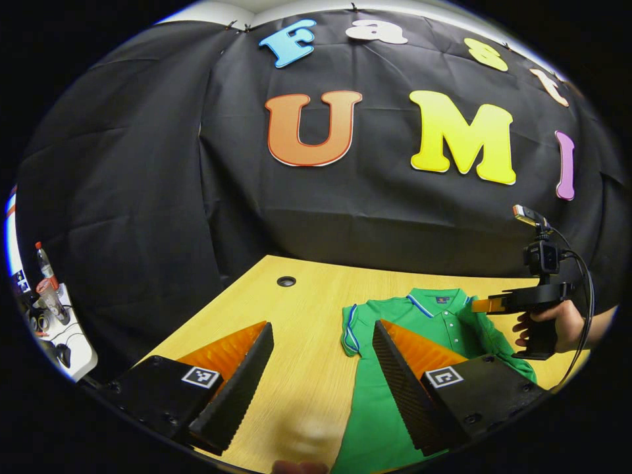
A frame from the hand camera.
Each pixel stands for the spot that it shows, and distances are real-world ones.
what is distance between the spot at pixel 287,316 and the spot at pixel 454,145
It comes to 66.2 cm.
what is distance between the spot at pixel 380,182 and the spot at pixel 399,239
It comes to 19.5 cm.
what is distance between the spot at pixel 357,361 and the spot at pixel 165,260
It comes to 64.8 cm.
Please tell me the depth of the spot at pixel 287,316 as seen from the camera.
It's roughly 43.3 cm from the lens.
